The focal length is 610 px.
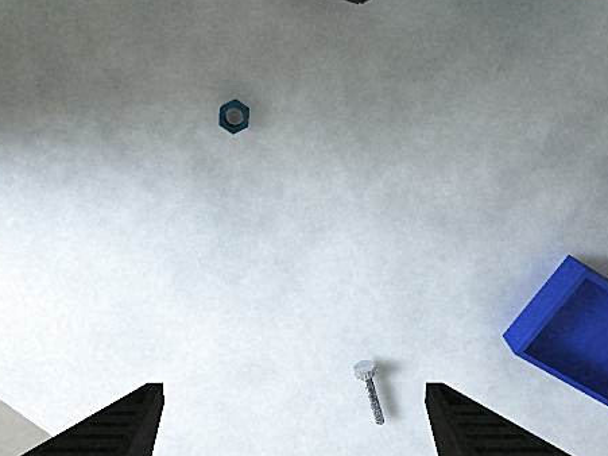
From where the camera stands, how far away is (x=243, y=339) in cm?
39.4

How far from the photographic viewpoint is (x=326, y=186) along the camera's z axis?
36.0cm

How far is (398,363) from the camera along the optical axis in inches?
15.89

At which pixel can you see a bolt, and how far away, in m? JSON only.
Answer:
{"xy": [367, 375], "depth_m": 0.390}

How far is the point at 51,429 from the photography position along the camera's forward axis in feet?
1.361

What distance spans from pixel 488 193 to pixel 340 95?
0.348 feet

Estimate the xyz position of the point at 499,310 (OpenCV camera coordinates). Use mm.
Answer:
(124, 53, 392)

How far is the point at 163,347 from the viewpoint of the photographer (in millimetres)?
395

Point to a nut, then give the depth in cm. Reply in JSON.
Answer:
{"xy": [227, 123], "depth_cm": 33.9}

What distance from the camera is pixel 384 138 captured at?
351 mm

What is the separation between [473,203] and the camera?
366 mm

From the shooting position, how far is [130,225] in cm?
36.5

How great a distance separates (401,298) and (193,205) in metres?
0.142

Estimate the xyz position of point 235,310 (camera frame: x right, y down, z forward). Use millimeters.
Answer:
(-44, 53, 387)

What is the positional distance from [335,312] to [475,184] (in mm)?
116
